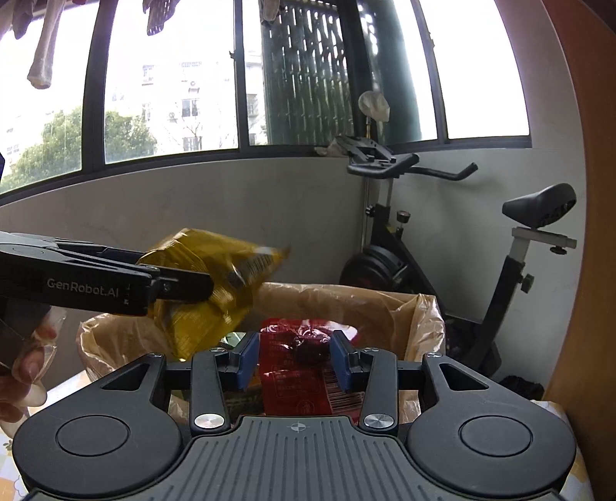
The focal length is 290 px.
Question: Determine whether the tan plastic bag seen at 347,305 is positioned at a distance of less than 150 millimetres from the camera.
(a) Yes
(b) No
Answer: (b)

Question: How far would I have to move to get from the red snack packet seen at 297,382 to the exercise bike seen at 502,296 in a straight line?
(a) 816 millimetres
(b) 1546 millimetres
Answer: (a)

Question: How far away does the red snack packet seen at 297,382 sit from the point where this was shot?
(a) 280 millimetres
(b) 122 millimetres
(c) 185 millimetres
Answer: (b)

